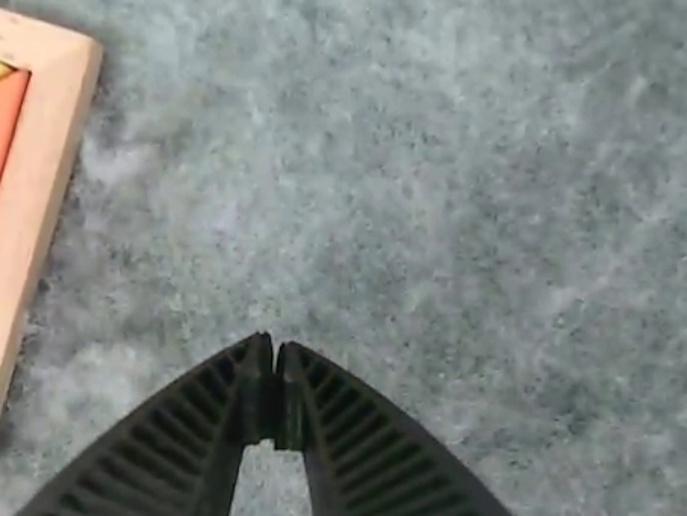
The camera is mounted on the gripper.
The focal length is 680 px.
(1) For this image, determine the depth of the point at column 406, row 323. [inches]
Solution: 6 inches.
(2) Depth of the point at column 686, row 424 from the viewer (inches)?
Solution: 6 inches.
(3) the depth at the point at column 544, row 362 (inches)?
Solution: 6 inches.
(4) Let me know the depth of the point at column 286, row 330. [inches]
Solution: 6 inches.
(5) I'd like the distance from the camera to the point at column 192, row 344. [inches]
Solution: 6 inches.
